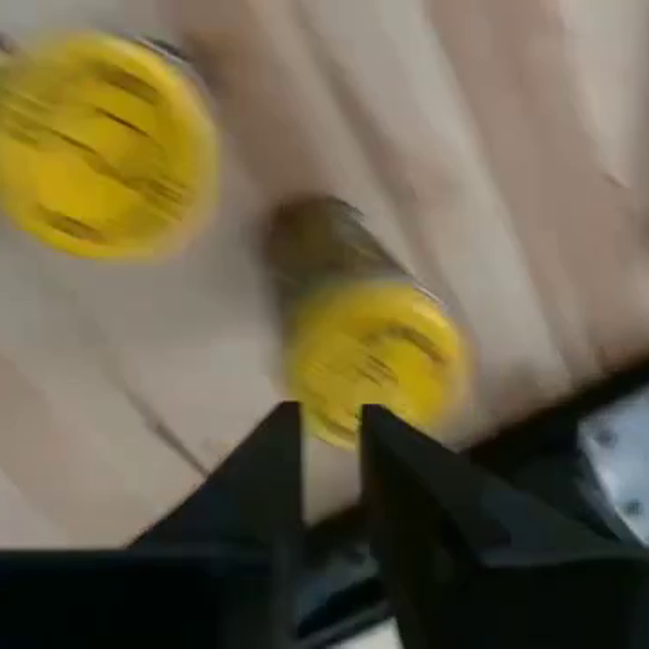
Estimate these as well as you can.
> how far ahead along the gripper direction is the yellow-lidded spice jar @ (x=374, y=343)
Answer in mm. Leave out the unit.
43
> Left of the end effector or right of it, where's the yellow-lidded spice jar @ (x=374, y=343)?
right
